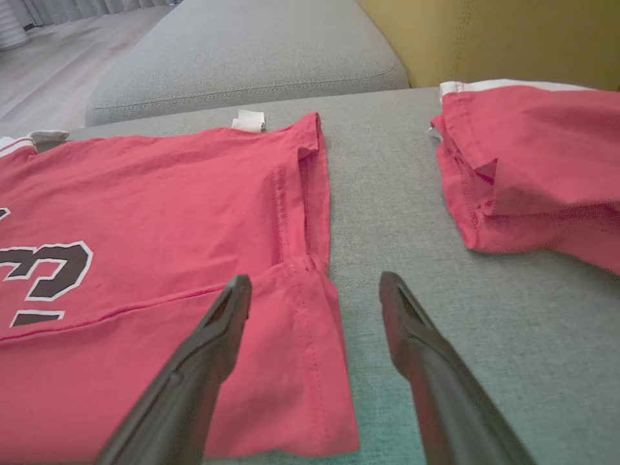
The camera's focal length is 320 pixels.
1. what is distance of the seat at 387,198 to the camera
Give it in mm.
Approx. 215 mm.
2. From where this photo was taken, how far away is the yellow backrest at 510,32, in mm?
Approx. 425 mm.
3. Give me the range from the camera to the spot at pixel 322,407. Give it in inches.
Approx. 4.7 in.
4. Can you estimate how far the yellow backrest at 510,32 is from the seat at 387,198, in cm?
Approx. 38.1 cm.
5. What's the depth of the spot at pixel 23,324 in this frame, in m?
Approx. 0.160 m.
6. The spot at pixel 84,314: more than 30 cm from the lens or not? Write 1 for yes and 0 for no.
0
